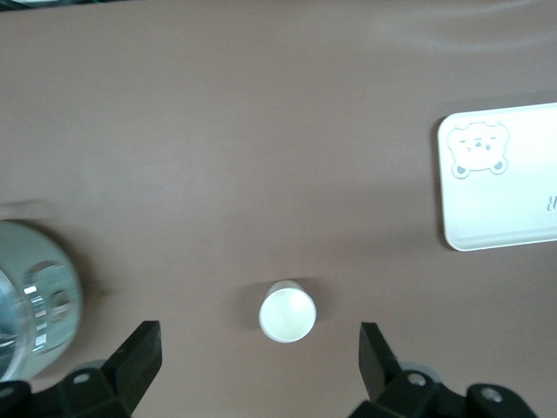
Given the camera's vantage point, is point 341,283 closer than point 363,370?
No

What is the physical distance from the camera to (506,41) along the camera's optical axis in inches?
20.99

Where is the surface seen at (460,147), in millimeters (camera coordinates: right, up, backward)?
(290, 105, -541)

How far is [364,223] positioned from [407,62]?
26.5 cm

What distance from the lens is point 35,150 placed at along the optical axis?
0.527m

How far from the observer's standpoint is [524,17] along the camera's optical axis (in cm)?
53.1

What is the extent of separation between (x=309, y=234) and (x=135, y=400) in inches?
17.25

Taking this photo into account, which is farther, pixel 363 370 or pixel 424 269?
pixel 424 269

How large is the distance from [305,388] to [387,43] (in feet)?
1.908

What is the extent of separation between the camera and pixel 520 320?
1.867 ft

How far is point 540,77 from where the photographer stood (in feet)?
1.767

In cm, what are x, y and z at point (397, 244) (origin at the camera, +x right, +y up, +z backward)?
(19.1, -5.2, -55.4)

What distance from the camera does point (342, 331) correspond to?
56.3cm

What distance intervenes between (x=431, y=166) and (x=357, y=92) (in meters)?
0.169

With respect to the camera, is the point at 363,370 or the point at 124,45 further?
the point at 124,45

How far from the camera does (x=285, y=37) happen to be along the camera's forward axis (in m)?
0.524

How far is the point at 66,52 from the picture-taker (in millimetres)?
517

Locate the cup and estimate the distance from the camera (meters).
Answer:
(288, 311), 0.475 meters
